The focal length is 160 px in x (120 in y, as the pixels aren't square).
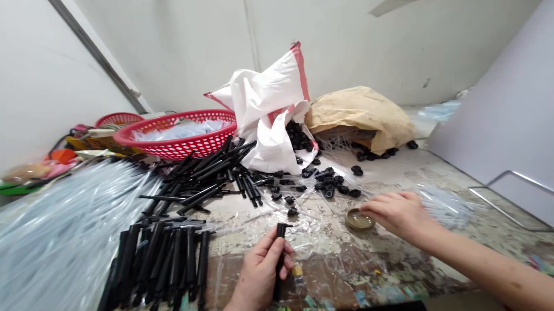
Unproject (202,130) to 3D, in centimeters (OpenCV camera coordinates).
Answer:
(-39.1, -17.1, 86.4)

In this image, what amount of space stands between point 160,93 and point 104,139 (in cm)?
82.6

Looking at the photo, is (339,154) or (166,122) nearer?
(339,154)

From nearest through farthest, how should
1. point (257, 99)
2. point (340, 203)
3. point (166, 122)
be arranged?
point (340, 203) < point (257, 99) < point (166, 122)

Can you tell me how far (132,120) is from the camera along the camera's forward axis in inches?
47.68

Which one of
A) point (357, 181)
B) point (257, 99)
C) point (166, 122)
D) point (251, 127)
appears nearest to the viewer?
point (357, 181)

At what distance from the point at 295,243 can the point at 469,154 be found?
806 millimetres

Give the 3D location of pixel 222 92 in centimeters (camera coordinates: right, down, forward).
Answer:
(-22.4, -34.7, 69.1)

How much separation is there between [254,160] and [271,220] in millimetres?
262

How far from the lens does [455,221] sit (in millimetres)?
366

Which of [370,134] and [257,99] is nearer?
[257,99]

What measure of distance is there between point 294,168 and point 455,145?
719mm

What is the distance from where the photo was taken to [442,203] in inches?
16.14

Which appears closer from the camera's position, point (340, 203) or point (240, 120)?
point (340, 203)

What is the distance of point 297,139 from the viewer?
0.717 metres

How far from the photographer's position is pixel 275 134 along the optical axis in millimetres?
480

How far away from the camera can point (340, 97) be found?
2.901 ft

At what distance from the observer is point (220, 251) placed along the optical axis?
12.76 inches

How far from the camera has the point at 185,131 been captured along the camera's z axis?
0.846m

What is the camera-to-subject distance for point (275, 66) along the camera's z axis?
60.3 cm

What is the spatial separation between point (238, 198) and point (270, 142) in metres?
0.243

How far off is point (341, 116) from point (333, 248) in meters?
0.612

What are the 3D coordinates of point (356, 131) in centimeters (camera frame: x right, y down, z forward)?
(40.0, -16.1, 78.8)
